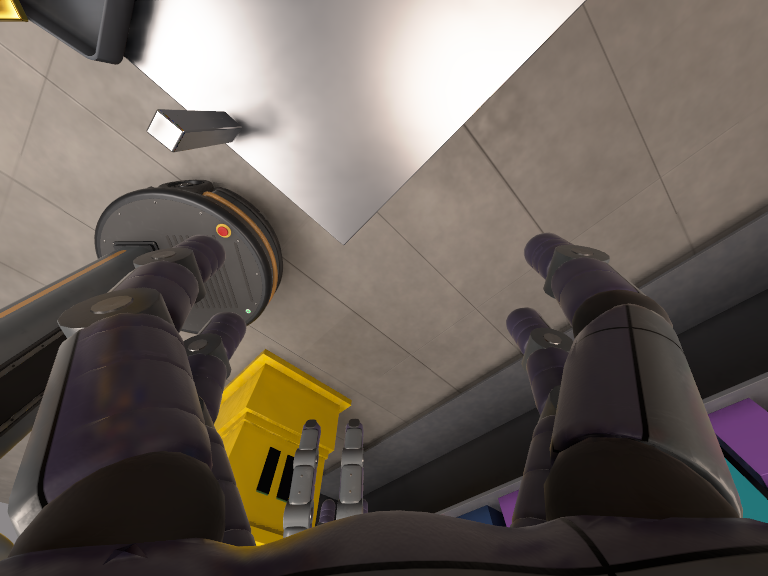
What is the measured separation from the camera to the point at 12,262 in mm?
1268

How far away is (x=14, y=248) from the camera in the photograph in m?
1.23

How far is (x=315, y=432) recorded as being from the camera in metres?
0.28

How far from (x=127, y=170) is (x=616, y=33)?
177.1 centimetres

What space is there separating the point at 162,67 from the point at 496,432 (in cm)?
213.8

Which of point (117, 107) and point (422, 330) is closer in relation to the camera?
point (117, 107)

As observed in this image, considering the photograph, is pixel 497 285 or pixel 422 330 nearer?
pixel 497 285

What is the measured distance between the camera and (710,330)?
4.476 ft

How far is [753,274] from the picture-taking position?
126.7 centimetres

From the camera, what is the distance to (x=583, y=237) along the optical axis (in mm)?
1260

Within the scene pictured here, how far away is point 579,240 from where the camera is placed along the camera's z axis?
126.7cm

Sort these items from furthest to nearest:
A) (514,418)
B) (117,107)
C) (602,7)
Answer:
(514,418)
(117,107)
(602,7)

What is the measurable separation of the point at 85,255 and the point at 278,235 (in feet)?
2.88

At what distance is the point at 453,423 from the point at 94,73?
2275mm

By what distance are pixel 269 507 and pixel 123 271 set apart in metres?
1.06

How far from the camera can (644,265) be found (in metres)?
1.34

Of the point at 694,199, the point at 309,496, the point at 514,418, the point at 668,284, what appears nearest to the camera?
the point at 309,496

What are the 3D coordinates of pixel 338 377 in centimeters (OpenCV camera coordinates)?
(-27.4, 53.9, 169.7)

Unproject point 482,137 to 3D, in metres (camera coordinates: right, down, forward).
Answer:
(0.365, -0.558, 1.046)

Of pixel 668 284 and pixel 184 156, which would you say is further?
pixel 668 284

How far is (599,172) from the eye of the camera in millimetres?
1118

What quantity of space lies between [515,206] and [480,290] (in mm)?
420

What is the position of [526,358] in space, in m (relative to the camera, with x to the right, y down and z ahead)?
(0.071, 0.035, 0.141)
